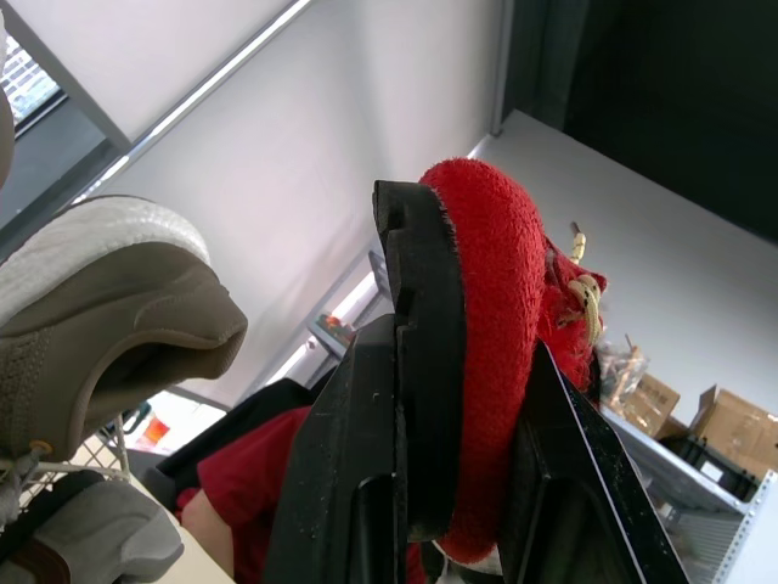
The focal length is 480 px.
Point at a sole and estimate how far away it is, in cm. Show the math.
Location: (415, 225)
Opposite edges: (411, 183), (448, 525)
Size in the image = √((448 - 411)² + (525 - 183)²) = 344 px
Real size ≈ 5.6 cm
Depth = focal length · real size / size in the image = 480 · 5.6 / 344 = 7.8 cm
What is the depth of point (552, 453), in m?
0.06
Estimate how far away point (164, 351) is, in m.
0.22
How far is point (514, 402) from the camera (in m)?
0.07
